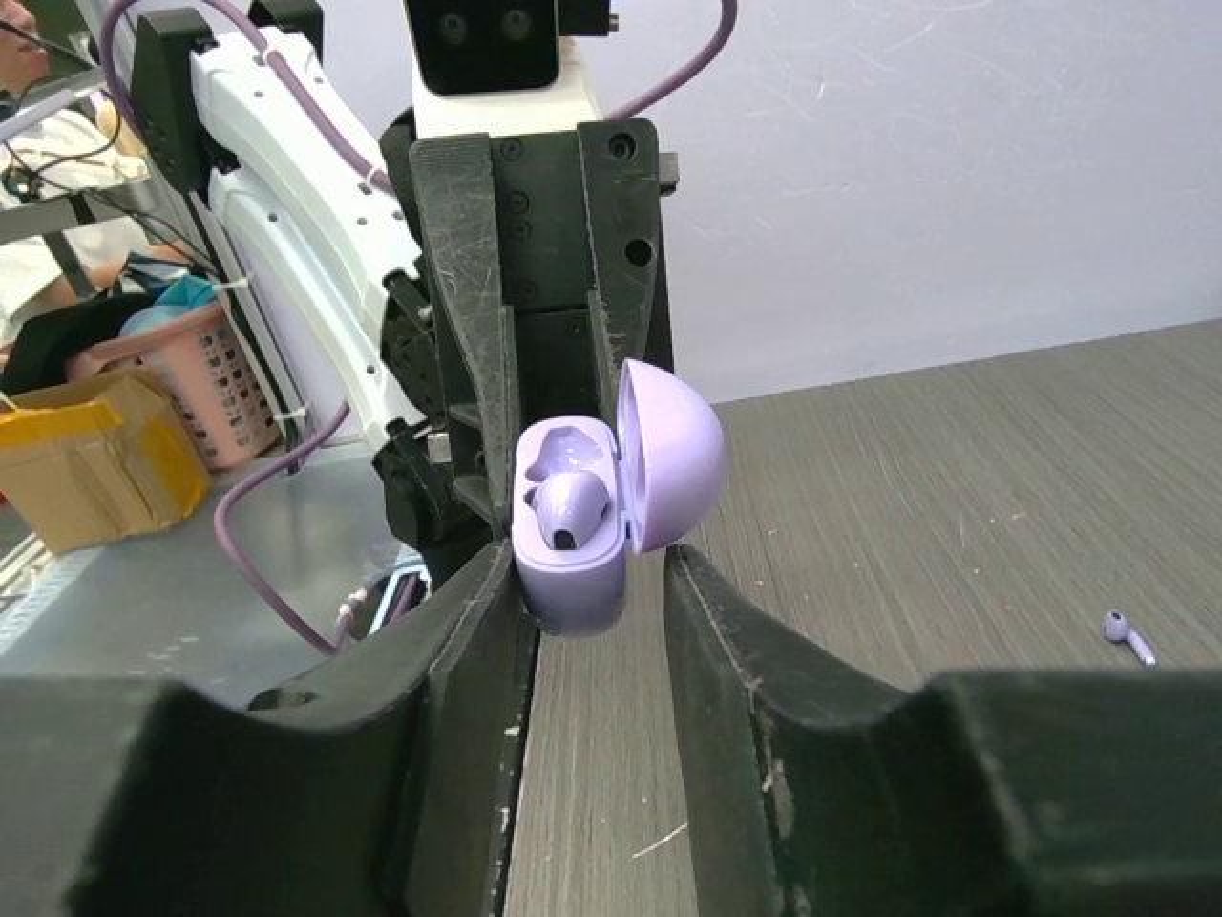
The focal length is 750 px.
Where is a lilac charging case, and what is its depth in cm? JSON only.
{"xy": [659, 467], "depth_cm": 13.4}
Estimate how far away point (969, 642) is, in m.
0.429
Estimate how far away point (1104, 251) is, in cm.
71.0
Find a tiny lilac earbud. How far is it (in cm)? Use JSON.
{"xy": [569, 501], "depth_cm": 13.7}
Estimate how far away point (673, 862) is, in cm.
35.5
